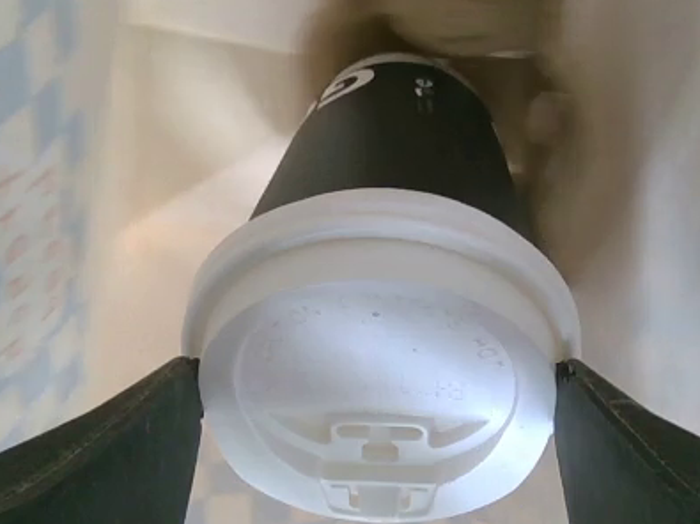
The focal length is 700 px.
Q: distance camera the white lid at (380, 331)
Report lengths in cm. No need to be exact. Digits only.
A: 13
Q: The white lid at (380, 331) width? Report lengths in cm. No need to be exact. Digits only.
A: 7
